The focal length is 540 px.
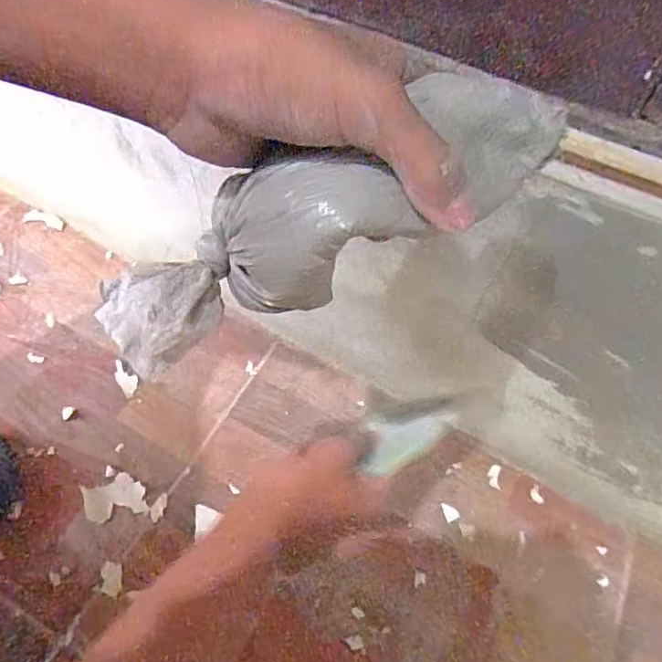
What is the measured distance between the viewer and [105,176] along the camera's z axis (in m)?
0.64

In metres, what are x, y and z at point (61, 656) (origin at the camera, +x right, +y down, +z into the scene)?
(-0.211, 0.253, 0.424)

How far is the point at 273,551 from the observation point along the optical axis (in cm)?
49.5

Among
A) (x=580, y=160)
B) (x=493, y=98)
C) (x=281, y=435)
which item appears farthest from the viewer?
(x=281, y=435)

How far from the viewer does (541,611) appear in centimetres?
49.8

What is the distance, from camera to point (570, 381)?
1.401ft

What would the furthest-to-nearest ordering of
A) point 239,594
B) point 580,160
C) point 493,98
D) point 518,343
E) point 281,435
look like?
point 281,435 > point 239,594 > point 518,343 > point 580,160 > point 493,98

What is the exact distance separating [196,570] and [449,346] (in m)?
0.29

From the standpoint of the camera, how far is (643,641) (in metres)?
0.49

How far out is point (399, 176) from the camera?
19.0cm

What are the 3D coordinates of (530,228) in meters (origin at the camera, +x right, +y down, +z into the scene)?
(0.121, -0.063, 0.337)

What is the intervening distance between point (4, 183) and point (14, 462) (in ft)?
1.19

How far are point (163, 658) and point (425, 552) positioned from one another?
23.8 centimetres

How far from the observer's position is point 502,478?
21.86 inches

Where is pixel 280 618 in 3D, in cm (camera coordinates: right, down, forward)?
(-4.3, 24.1, 46.5)

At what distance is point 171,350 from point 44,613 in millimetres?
357

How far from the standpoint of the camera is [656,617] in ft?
1.66

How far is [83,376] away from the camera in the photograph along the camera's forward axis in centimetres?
56.0

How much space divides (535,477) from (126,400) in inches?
16.60

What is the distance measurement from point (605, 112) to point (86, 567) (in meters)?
0.51

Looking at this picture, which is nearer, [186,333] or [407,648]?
[186,333]

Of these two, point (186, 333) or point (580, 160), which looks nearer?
point (186, 333)

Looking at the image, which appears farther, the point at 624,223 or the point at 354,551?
the point at 354,551
